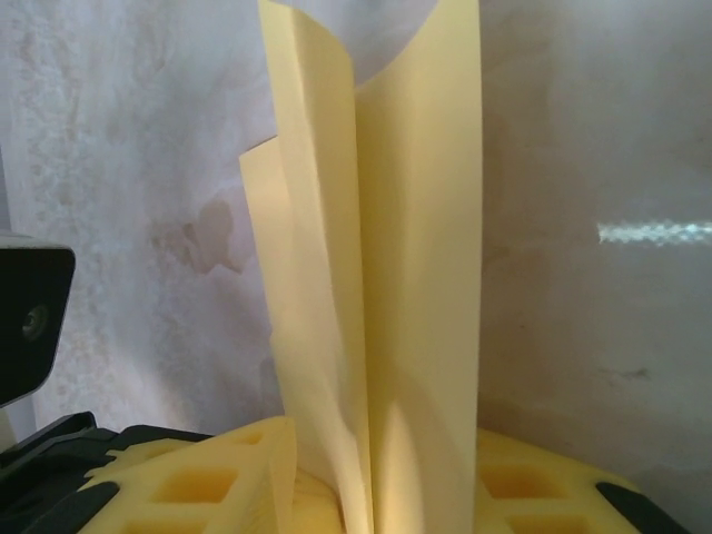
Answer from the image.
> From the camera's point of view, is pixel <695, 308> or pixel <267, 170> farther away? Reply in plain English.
The farther one is pixel <267, 170>.
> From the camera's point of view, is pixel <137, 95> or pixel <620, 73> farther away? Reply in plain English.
The farther one is pixel <137, 95>.
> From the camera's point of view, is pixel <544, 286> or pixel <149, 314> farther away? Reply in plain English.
The farther one is pixel <149, 314>.
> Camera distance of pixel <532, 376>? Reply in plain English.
7.9 cm or so.
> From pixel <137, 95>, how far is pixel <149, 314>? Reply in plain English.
approx 10.1 cm
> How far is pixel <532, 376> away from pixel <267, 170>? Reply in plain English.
That's roughly 9.1 cm.
